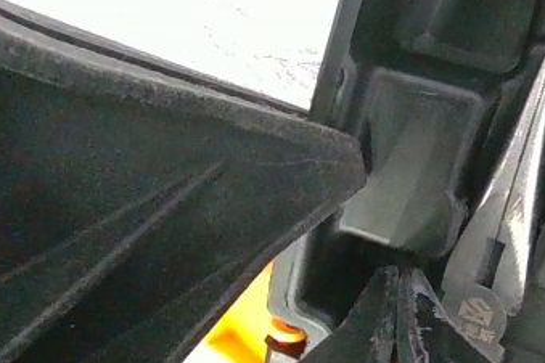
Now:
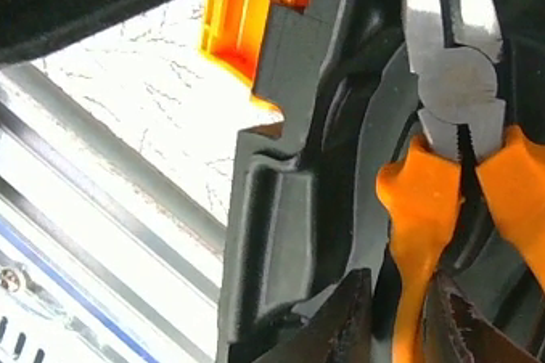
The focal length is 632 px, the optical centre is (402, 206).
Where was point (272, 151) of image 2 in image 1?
out of view
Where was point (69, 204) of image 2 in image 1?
out of view
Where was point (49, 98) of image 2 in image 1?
out of view
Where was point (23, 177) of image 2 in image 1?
out of view
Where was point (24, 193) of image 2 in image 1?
out of view
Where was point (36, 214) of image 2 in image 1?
out of view
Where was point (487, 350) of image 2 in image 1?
on the gripper
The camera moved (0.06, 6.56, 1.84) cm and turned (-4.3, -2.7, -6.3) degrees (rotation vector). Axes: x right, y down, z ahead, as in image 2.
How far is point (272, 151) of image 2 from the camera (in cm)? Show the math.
In image 1: out of view, so can't triangulate
Depth ≈ 15.4 cm
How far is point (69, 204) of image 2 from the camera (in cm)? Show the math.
In image 1: out of view, so can't triangulate
Depth ≈ 23.2 cm
